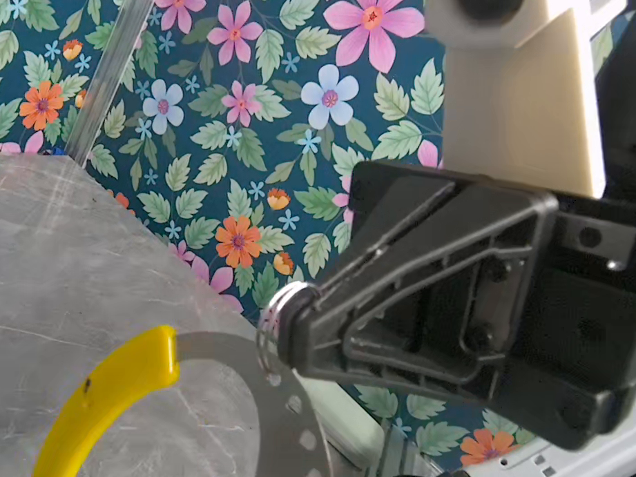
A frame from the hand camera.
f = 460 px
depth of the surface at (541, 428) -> Approximately 154mm
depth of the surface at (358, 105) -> Approximately 722mm
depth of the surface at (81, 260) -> Approximately 587mm
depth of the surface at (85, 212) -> Approximately 686mm
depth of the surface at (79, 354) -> Approximately 463mm
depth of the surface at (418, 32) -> Approximately 686mm
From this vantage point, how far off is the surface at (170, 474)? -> Approximately 426mm
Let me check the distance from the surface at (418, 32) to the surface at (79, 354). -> Approximately 591mm
